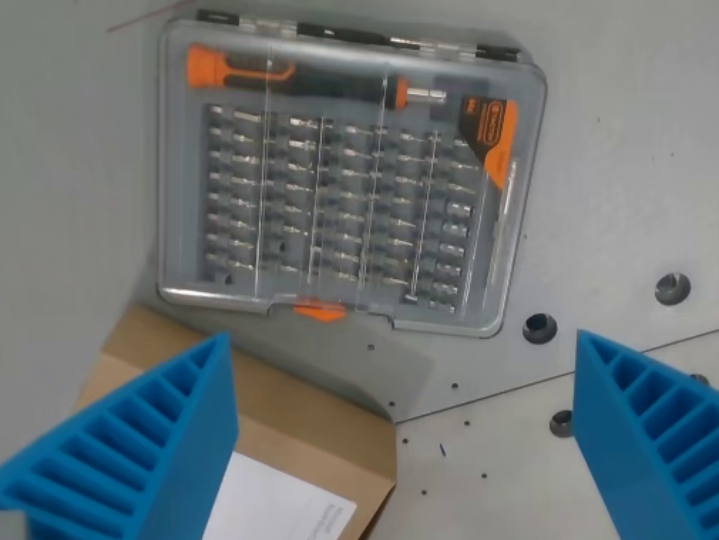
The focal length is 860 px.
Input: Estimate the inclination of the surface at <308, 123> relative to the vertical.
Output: about 88 deg
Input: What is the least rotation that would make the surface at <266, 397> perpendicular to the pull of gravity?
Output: about 90 deg
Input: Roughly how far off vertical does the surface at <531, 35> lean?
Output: about 90 deg
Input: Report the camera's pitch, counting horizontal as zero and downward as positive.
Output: about 70 deg
